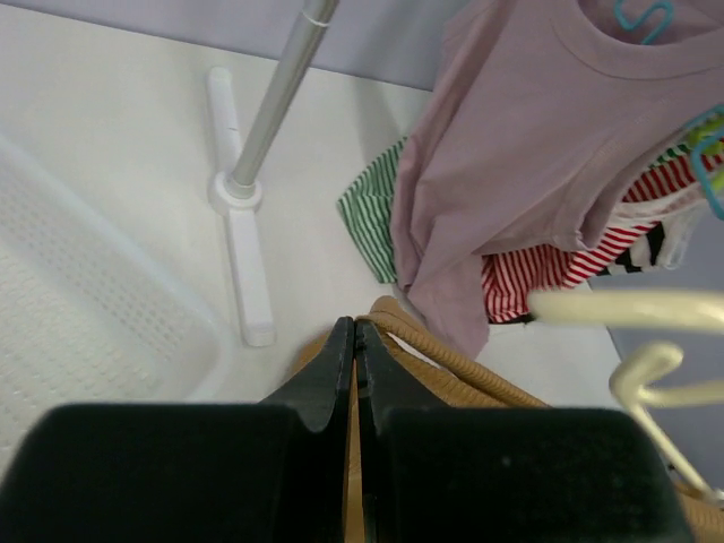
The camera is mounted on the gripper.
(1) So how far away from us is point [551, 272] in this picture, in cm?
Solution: around 51.5 cm
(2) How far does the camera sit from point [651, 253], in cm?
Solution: around 48.0 cm
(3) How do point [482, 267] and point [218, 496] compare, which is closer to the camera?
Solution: point [218, 496]
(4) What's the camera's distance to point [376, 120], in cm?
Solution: around 69.2 cm
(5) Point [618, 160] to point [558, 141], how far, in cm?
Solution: around 5.5 cm
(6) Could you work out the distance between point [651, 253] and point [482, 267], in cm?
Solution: around 20.2 cm
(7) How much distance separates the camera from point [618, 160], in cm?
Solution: around 34.7 cm
